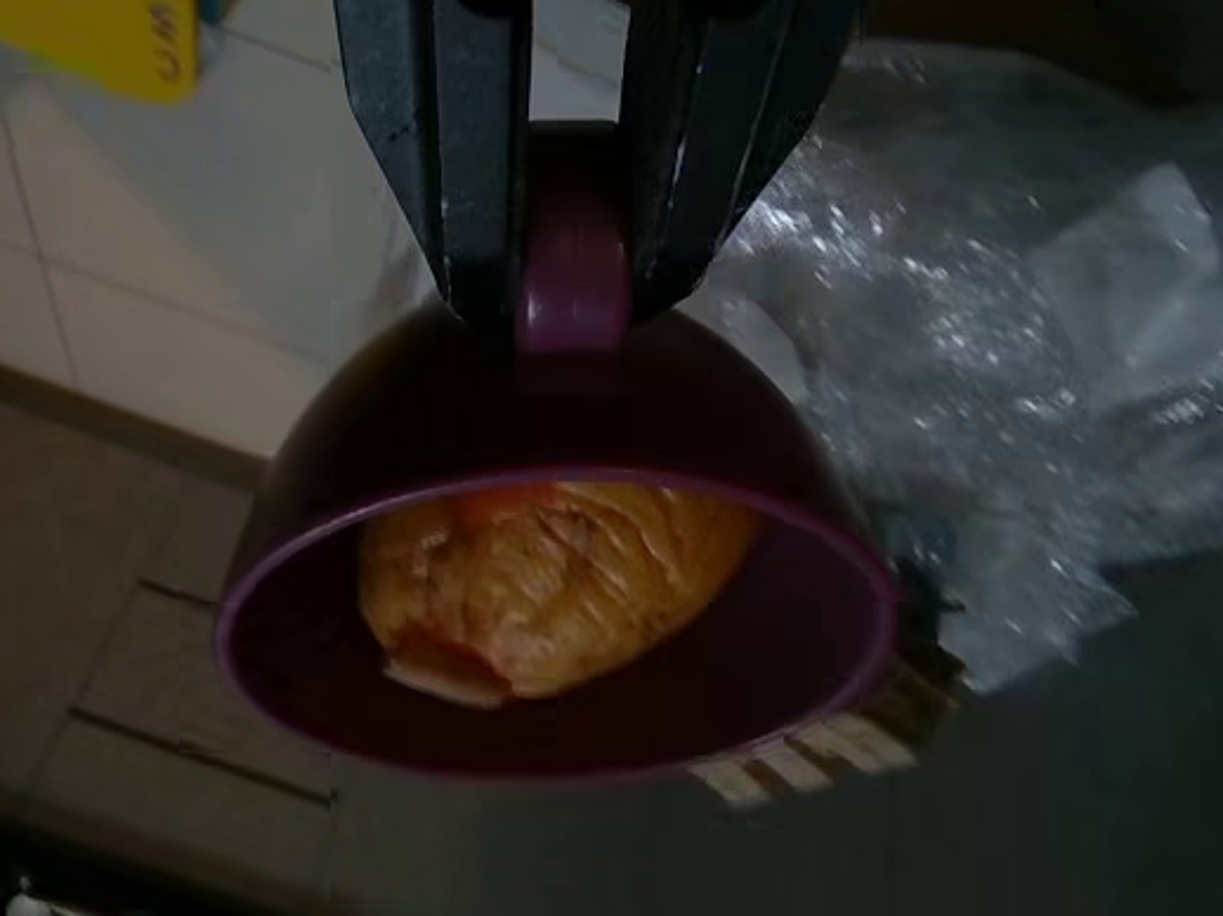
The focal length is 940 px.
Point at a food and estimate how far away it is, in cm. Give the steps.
Location: (506, 596)
Edges: (366, 619), (741, 558)
Size in pixels = sqrt((741 - 366)^2 + (619 - 558)^2) = 380 px
True size ≈ 5.9 cm
Depth = focal length * true size / size in pixels = 940 * 5.9 / 380 = 14.6 cm
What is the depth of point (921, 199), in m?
0.616
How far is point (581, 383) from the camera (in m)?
0.098
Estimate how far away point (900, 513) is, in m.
0.687
